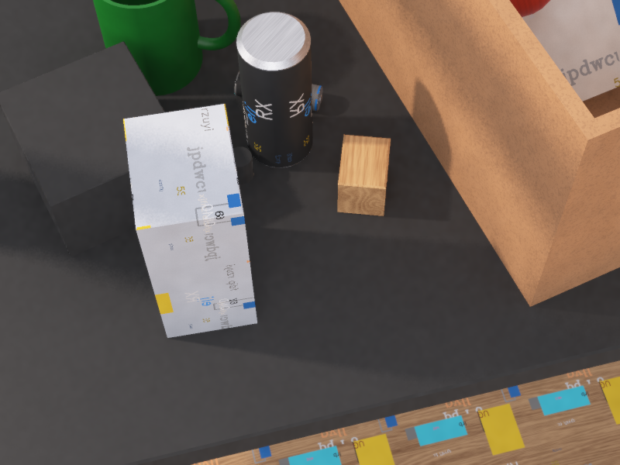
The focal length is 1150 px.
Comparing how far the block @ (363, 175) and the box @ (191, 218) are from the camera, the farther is the block.
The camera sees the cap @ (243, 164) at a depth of 0.894 meters.
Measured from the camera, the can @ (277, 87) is 0.826 meters away.
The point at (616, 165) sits 0.715 meters from the camera.
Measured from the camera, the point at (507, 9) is 0.717 meters away.
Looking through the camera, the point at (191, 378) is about 0.834 meters away.
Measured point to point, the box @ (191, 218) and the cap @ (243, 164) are 0.188 meters apart.
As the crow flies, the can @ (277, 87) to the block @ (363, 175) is 0.098 meters.
